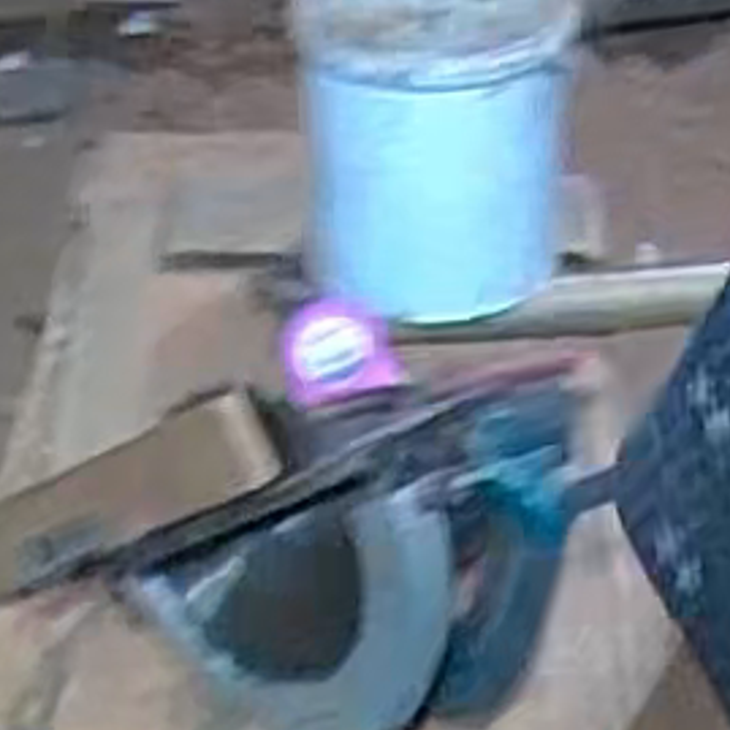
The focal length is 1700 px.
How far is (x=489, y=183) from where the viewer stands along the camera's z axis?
1.099 meters

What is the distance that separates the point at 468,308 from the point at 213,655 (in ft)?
1.104

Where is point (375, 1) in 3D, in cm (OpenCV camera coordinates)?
(0.7, -24.3, 115.0)

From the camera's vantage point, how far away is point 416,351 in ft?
3.828

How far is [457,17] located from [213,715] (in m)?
0.511

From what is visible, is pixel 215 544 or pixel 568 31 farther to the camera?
pixel 568 31

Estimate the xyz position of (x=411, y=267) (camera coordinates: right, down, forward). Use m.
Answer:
(0.030, -0.064, 1.126)

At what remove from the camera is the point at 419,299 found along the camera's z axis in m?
1.143

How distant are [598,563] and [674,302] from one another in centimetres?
23.8

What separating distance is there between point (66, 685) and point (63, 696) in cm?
1.0

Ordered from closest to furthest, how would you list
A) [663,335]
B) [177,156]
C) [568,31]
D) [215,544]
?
[215,544], [568,31], [663,335], [177,156]

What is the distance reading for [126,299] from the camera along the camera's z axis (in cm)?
123.8

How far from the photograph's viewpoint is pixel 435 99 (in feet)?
3.407

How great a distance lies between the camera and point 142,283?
1.242 metres

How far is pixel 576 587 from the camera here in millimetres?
991

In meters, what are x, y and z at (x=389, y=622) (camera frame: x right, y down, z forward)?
(0.012, 0.131, 0.858)

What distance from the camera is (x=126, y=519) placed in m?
0.884

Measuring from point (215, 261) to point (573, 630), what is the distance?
415mm

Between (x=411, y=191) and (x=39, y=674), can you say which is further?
(x=411, y=191)

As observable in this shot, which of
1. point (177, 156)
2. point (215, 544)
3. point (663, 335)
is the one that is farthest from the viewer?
point (177, 156)

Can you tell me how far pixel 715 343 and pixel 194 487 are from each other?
0.533 m

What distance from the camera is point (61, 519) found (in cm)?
89.9

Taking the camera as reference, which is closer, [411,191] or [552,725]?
[552,725]
